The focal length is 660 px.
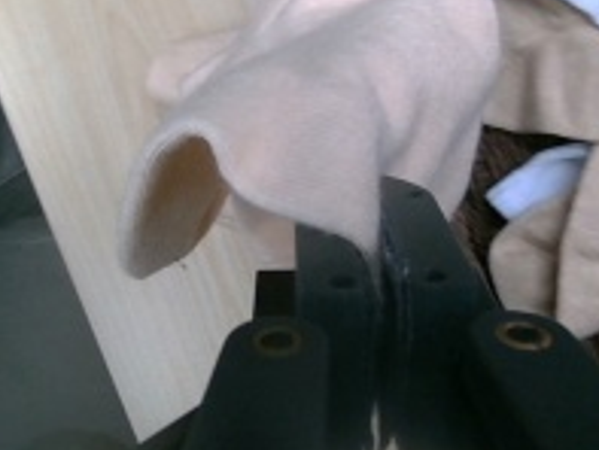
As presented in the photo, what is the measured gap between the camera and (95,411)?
1.410ft

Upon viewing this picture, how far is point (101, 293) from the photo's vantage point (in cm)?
32.9

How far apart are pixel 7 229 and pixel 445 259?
446mm

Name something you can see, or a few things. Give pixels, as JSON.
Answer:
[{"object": "pale pink sock", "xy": [342, 95]}]

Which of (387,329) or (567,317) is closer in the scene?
(387,329)

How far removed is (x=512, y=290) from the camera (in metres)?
0.281

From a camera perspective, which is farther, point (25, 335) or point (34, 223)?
point (34, 223)

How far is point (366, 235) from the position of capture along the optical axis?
3.84 inches

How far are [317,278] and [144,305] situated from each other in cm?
25.5

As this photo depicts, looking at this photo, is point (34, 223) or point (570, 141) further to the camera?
point (34, 223)

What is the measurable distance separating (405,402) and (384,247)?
0.071 feet

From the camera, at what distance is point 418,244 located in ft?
0.299

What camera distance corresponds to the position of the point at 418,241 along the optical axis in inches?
3.62

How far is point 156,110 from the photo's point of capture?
1.045 feet

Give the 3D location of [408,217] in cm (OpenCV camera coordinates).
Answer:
(1.6, -0.1, 9.9)

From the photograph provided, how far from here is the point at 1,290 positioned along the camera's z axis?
1.446 feet

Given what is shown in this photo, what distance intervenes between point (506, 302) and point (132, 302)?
0.176m

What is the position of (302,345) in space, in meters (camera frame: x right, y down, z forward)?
(0.000, 0.013, 0.072)
